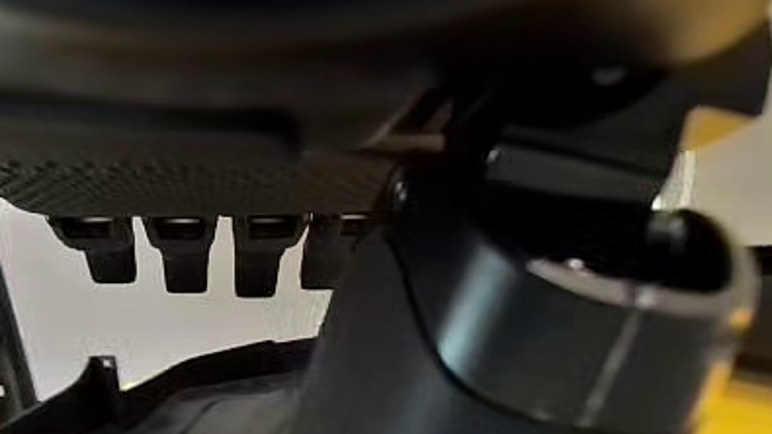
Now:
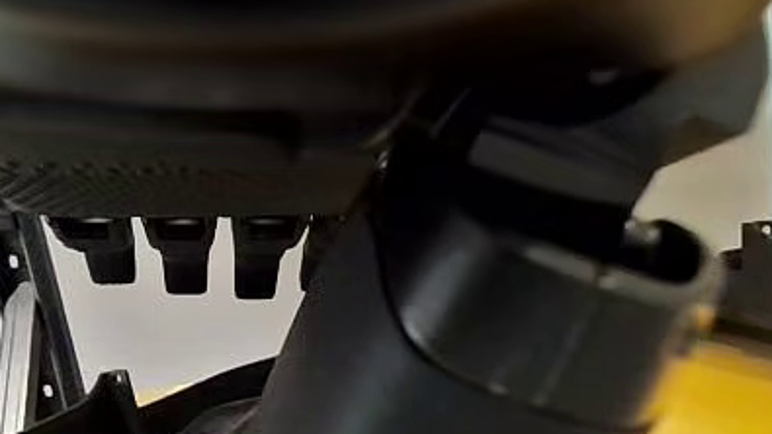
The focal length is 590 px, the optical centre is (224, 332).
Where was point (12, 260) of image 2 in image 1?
out of view
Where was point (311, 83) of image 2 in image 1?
on the gripper
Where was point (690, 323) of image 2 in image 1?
on the gripper
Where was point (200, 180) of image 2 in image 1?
on the gripper
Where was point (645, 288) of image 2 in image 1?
on the gripper
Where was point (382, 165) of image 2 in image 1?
on the gripper
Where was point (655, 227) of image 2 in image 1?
on the gripper
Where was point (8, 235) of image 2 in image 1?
out of view
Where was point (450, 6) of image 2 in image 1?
on the gripper
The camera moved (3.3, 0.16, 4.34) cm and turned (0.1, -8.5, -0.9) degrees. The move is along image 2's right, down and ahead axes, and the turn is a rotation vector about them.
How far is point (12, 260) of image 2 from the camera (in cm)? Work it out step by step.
Same point in image 1: out of view, so can't triangulate
Depth ≈ 58.8 cm
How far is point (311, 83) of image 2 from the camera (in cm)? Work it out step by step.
Same point in image 1: it moves with the camera, so can't triangulate
Depth ≈ 5.3 cm
